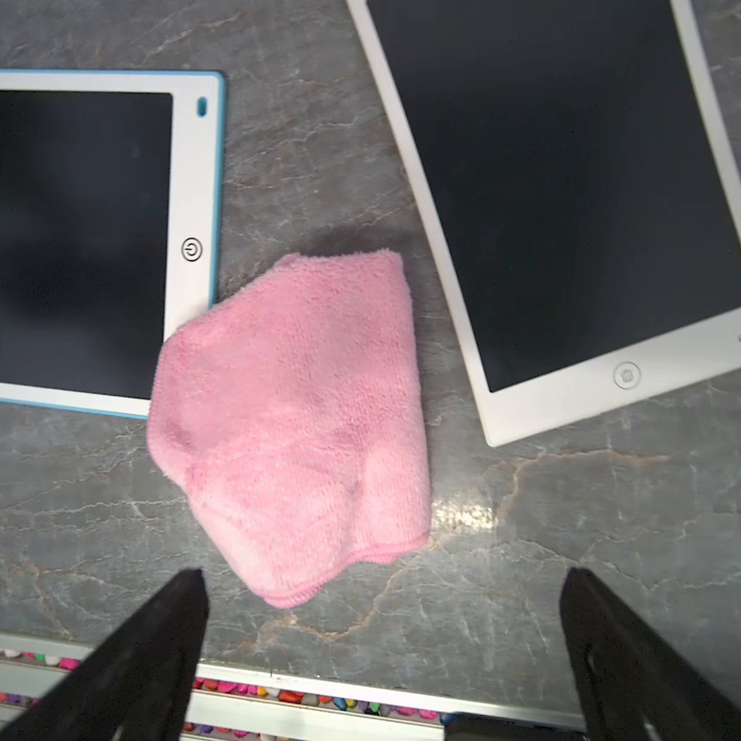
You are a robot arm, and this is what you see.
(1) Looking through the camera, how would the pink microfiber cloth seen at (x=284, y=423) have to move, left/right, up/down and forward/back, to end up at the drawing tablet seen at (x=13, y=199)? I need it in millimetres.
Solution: 181 left, 120 up, 63 forward
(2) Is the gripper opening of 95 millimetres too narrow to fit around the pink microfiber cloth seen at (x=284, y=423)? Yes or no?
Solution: Yes.
